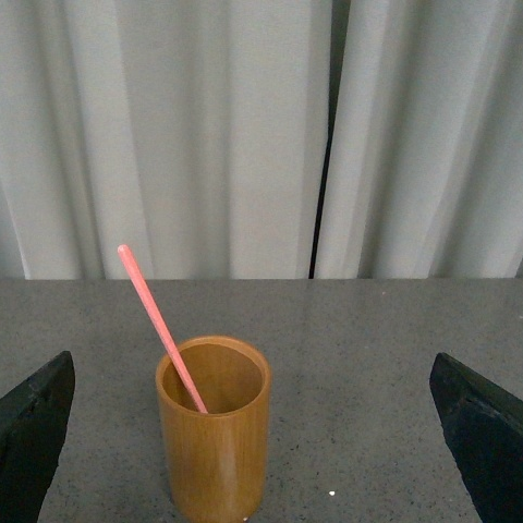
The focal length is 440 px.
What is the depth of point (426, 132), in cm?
56.3
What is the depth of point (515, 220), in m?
0.614
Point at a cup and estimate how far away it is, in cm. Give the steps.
Position in the image: (214, 449)
Edges: (162, 429), (267, 429)
Apparent size = 267 - 162 = 105 px
Physical size ≈ 7.4 cm
Depth = focal length · physical size / apparent size = 440 · 7.4 / 105 = 31.0 cm
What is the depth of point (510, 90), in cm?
55.8
